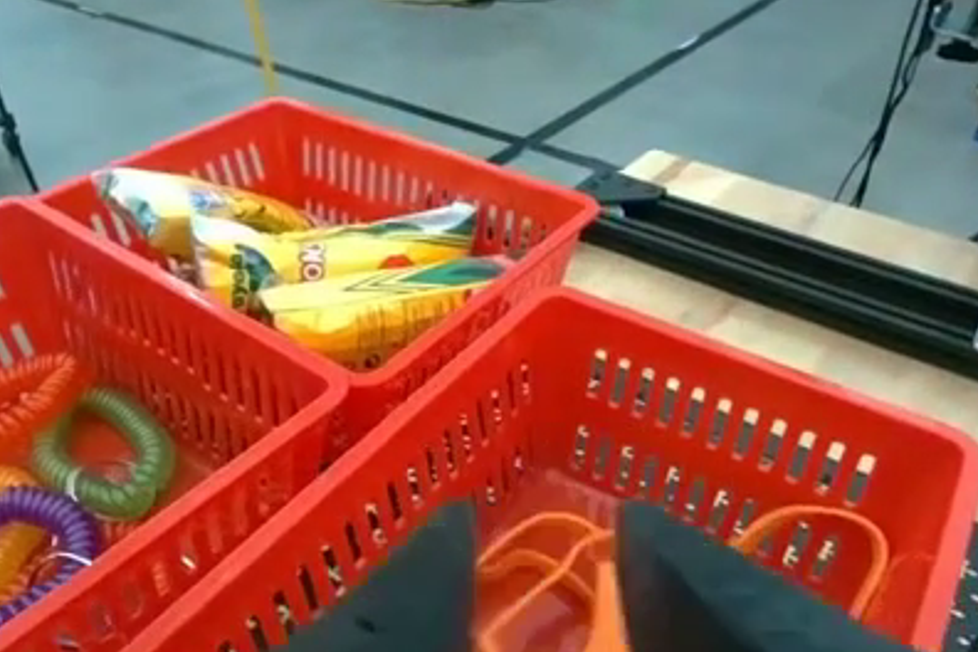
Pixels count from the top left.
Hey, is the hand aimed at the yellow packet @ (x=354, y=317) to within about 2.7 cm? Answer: no
